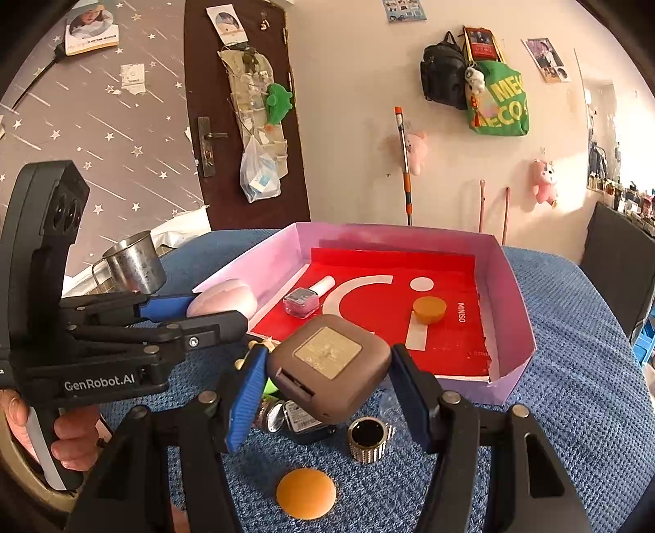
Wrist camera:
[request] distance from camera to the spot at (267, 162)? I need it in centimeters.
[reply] 100.7 cm
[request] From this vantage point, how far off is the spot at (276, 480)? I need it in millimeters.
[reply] 137 mm
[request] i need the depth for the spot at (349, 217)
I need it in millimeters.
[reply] 1541 mm
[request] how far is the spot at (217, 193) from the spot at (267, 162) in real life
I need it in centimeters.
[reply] 26.8 cm
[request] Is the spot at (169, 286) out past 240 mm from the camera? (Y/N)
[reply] Y
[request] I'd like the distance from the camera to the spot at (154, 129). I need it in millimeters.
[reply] 542 mm
